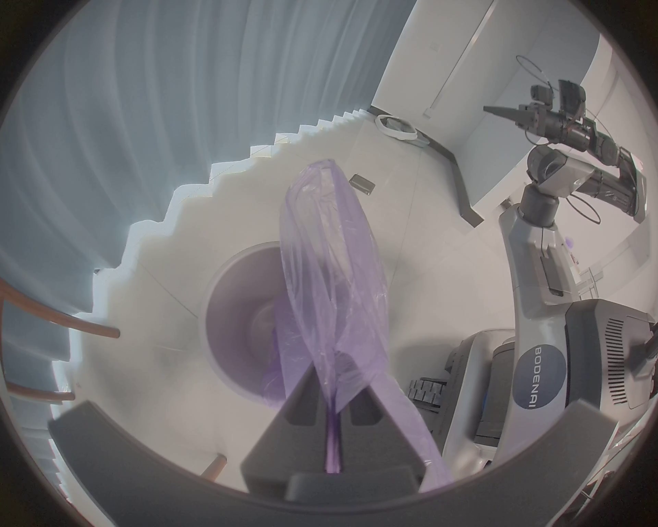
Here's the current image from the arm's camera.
Say which is nearer to the lens: point <425, 171> or point <415, 217>.
[a] point <415, 217> [b] point <425, 171>
a
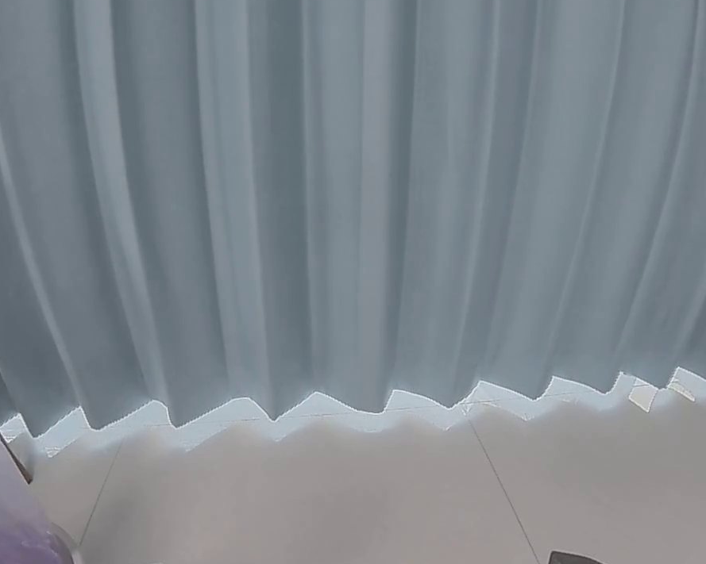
Say which is nearer to the lens: point <576, 95> or point <588, 528>.
[a] point <588, 528> [b] point <576, 95>
a
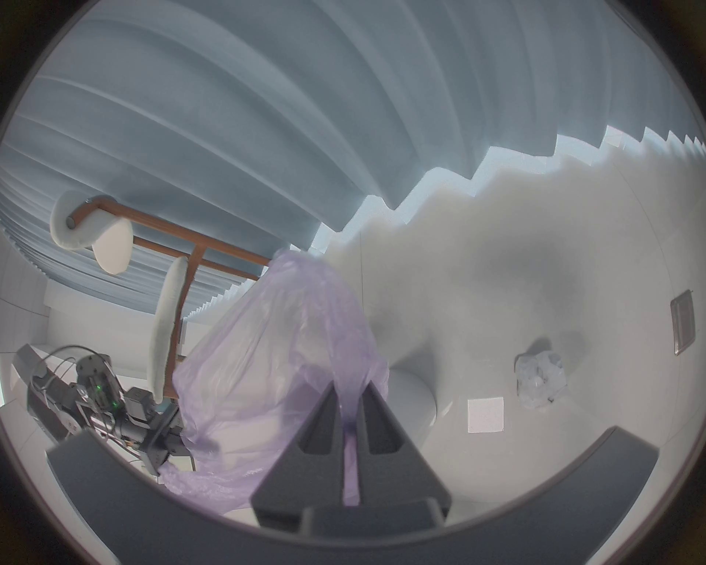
Say which is nearer to the lens: point <459, 391> or point <469, 216>.
[a] point <459, 391> [b] point <469, 216>
a
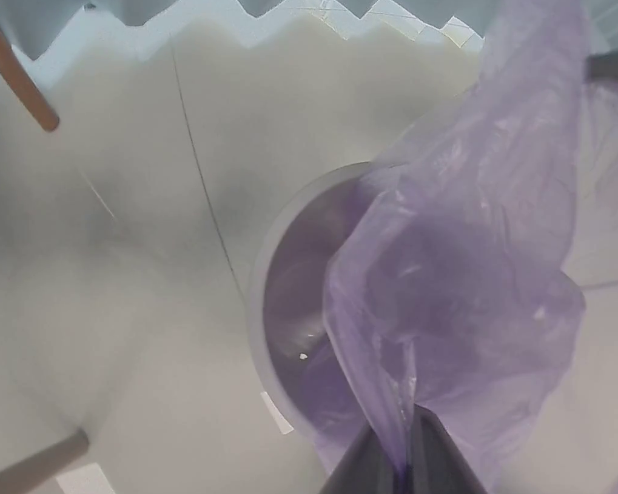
Say which is nearer to the lens: point <267, 220> or point <380, 72>.
[a] point <267, 220> [b] point <380, 72>
a
